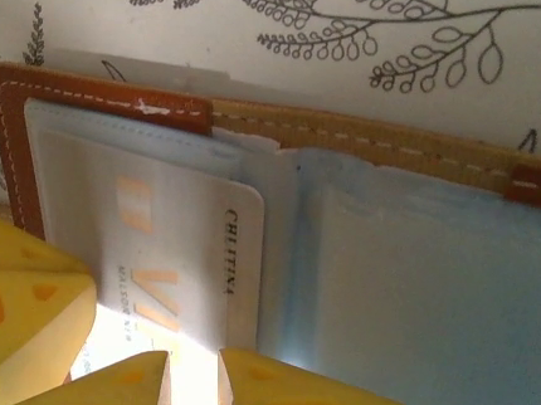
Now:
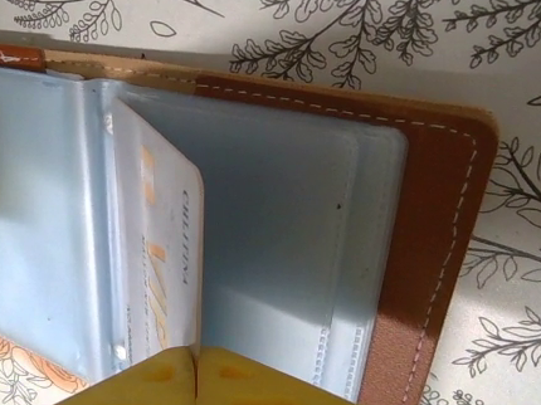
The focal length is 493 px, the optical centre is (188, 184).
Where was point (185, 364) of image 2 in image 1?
on the gripper
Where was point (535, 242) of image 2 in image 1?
out of view
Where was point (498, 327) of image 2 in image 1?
out of view
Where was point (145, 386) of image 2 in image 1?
on the gripper
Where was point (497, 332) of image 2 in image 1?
out of view
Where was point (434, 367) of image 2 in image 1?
out of view
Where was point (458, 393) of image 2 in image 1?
out of view
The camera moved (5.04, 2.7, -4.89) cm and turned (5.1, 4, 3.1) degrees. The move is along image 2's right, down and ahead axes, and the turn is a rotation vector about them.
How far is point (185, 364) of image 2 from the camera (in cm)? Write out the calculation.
Same point in image 1: it moves with the camera, so can't triangulate
Estimated depth ≈ 8.2 cm
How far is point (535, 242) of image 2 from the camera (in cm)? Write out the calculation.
Same point in image 1: out of view, so can't triangulate
Estimated depth ≈ 9.1 cm
